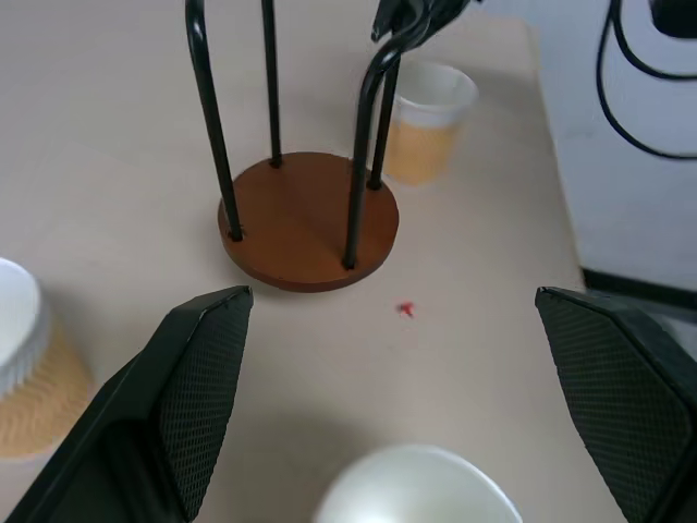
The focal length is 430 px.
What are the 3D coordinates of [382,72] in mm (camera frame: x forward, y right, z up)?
(160, 13, 72)

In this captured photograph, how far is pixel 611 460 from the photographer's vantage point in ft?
0.244

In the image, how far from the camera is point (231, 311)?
0.293ft

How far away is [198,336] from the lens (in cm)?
7.2

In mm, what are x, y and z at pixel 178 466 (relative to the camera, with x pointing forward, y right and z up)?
(64, -26, -30)

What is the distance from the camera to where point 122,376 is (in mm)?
66

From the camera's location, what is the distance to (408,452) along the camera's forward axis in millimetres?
161

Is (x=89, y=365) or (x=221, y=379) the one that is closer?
(x=221, y=379)

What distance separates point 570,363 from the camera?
0.295 ft

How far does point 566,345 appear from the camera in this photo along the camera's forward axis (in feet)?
0.298

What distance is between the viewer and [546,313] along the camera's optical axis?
3.98 inches

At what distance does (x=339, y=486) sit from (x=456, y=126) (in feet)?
0.869

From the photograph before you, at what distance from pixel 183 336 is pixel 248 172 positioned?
215mm

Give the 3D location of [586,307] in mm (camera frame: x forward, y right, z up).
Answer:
(83, 46, -8)

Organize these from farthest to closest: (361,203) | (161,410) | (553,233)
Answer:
(553,233), (361,203), (161,410)

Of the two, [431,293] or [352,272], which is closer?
[352,272]

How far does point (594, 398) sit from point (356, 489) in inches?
4.15

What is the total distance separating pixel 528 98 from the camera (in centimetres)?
48.2

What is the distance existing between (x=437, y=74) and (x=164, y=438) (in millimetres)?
351

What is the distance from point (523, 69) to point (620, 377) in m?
0.546

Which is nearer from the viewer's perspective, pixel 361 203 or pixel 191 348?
pixel 191 348

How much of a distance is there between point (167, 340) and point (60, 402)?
0.177 meters

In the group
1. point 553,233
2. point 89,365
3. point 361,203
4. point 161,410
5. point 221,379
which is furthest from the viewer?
point 553,233
